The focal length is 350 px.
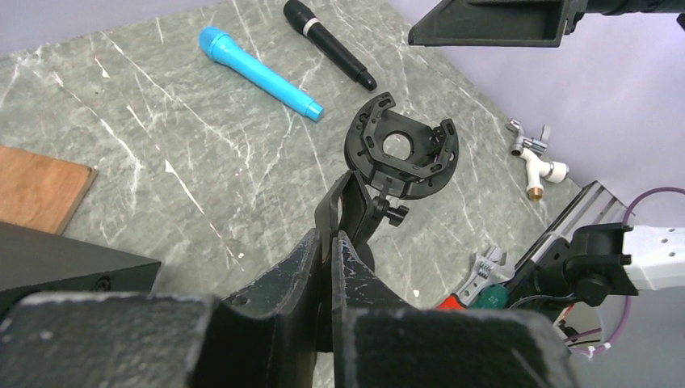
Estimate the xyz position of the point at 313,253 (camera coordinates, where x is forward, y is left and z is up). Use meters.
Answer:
(0.115, 0.009, -0.019)

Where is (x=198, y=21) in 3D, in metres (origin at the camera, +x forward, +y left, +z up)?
(0.625, 0.259, 0.316)

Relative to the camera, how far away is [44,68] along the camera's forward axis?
0.506 m

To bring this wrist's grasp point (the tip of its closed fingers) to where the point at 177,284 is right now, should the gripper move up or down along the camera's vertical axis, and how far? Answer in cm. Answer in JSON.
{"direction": "down", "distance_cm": 8.8}

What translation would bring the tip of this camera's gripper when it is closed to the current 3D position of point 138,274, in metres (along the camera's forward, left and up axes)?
(0.188, 0.192, -0.059)

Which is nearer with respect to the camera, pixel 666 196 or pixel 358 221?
pixel 358 221

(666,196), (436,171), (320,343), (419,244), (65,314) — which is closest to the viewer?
(65,314)

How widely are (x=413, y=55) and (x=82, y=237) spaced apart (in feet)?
2.163

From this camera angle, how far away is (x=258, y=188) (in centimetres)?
50.3

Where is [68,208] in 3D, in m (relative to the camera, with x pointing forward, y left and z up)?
(0.415, 0.329, -0.014)

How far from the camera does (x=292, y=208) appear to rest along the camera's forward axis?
1.642 feet

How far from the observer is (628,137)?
23.99 inches

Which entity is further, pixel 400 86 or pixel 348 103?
pixel 400 86

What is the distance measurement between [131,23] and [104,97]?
16.5 centimetres

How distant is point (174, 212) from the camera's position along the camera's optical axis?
17.96 inches

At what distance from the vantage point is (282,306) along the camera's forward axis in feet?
0.232

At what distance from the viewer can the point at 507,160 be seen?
657 millimetres

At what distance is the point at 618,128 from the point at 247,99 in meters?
0.649

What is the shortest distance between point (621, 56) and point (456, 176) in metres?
0.323

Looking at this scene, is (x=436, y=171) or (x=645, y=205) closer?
(x=436, y=171)

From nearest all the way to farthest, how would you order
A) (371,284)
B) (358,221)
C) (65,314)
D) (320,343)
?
(65,314) < (371,284) < (320,343) < (358,221)

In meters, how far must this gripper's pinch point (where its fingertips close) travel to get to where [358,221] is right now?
0.019

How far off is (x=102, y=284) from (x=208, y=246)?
0.588ft

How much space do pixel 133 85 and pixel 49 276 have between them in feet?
1.342

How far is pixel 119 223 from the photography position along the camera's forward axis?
17.04 inches

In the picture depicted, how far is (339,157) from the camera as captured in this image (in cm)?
56.3

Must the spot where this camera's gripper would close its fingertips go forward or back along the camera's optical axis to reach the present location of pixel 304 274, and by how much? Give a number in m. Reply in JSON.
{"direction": "back", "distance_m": 0.054}
